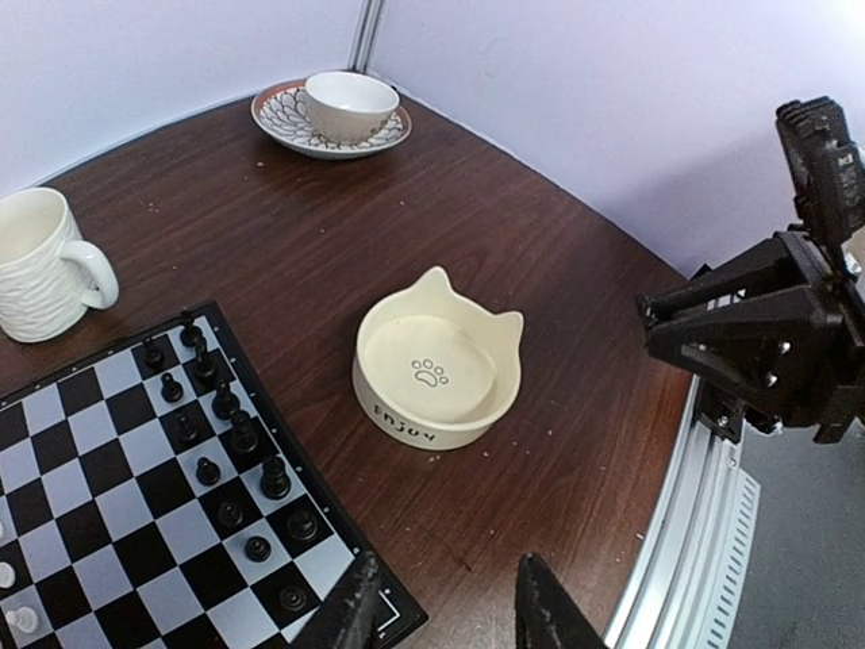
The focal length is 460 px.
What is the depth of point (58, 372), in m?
0.248
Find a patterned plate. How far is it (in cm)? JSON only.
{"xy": [280, 104], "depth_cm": 52.3}
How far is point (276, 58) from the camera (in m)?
0.582
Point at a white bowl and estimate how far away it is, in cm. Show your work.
Location: (437, 358)
Edge pixels: (362, 321), (510, 406)
Span in the image = sqrt((510 - 362)**2 + (406 - 321)**2) = 171 px
Real span ~ 12.5 cm
Distance from the camera = focal length * real span / span in the image = 460 * 12.5 / 171 = 33.6 cm
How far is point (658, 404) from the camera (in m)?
0.429
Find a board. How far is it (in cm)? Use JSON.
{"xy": [122, 553], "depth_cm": 20.2}
